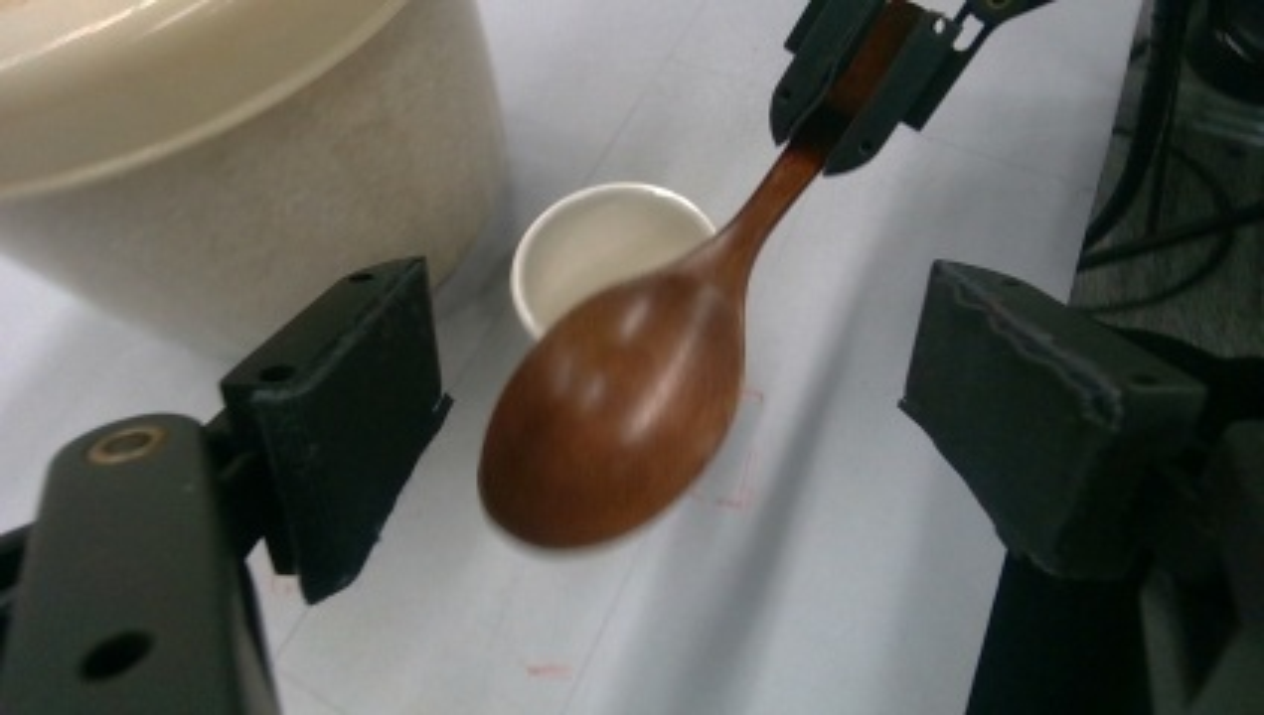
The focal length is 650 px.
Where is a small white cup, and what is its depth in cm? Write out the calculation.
Location: (615, 230)
Edges: (513, 289), (679, 194)
Apparent size = √((679 − 513)² + (289 − 194)²) = 191 px
Physical size ≈ 5.7 cm
Depth = focal length × physical size / apparent size = 650 × 5.7 / 191 = 19.4 cm
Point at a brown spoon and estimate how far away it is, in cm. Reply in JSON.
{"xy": [615, 409], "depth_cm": 11.1}
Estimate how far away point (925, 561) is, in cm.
21.2
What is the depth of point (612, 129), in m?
0.301
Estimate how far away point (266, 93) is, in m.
0.136
